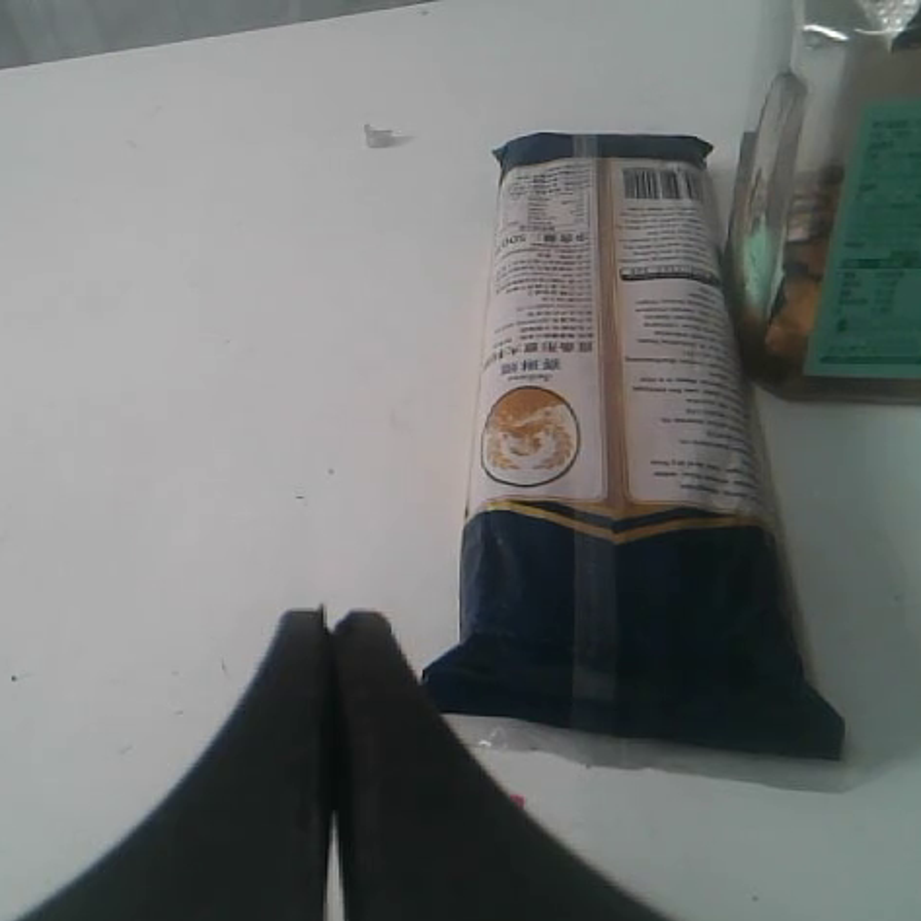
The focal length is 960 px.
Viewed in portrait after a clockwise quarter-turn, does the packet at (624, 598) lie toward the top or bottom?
bottom
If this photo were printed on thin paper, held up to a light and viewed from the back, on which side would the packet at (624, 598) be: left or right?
left
